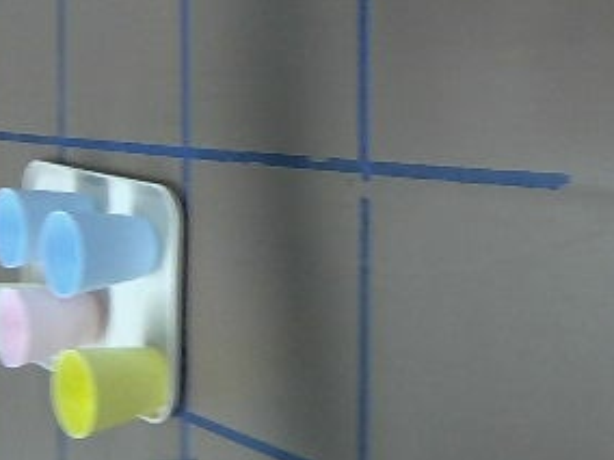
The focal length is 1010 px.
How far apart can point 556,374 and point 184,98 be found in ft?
1.488

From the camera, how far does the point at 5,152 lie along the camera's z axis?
1.228 meters

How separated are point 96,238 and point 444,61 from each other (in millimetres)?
394

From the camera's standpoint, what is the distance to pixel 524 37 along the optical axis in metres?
0.615

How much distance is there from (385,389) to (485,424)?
95 millimetres

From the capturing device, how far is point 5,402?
1270 mm

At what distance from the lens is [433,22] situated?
67.4cm

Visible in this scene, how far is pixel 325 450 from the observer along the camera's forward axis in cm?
80.6

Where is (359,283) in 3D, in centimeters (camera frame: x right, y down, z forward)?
(4.0, 4.0, 75.7)

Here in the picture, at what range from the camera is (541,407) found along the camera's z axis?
63.1 cm

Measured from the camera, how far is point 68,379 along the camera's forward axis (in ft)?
3.133

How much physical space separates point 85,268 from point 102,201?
0.481 feet

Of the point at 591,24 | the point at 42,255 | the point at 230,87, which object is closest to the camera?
the point at 591,24

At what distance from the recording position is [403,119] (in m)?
0.705

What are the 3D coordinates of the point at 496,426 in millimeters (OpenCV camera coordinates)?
(123, 128, 662)

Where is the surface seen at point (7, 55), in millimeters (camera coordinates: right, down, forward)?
(-347, -206, 1207)

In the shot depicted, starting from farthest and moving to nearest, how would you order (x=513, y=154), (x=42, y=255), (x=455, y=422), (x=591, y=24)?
1. (x=42, y=255)
2. (x=455, y=422)
3. (x=513, y=154)
4. (x=591, y=24)

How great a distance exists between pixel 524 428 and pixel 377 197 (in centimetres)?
19.5

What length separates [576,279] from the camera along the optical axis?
0.601 meters

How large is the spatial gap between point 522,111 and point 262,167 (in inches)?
10.97

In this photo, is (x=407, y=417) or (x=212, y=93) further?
(x=212, y=93)

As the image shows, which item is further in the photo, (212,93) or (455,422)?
(212,93)
